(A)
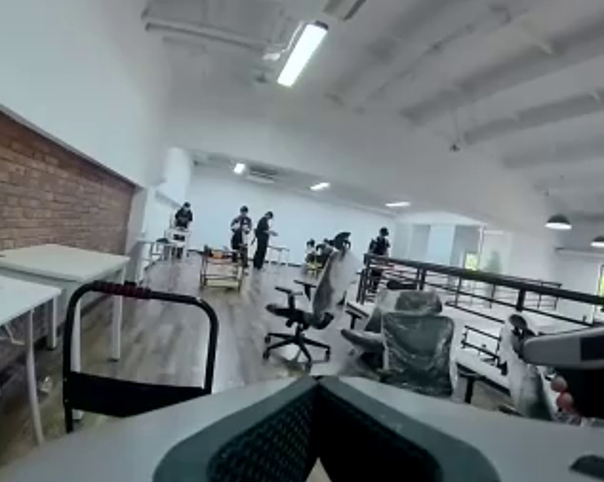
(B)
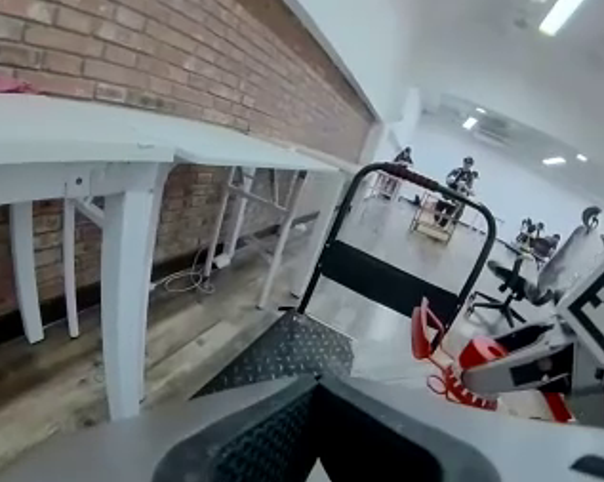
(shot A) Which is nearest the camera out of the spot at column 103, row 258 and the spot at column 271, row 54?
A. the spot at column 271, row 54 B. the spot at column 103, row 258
B
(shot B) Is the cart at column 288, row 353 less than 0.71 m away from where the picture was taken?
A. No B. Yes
A
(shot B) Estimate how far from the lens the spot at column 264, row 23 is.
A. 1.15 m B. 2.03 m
A
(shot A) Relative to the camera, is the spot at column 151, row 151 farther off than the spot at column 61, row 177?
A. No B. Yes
B
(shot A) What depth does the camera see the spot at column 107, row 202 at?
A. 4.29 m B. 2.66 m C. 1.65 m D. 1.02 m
B
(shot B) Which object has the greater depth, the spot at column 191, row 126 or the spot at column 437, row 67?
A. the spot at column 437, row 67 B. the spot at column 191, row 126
A
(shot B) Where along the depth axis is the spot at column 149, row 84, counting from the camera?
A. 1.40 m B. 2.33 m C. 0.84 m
C
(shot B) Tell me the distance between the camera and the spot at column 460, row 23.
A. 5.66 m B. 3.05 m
B
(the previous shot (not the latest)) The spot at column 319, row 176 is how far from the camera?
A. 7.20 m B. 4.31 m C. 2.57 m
B
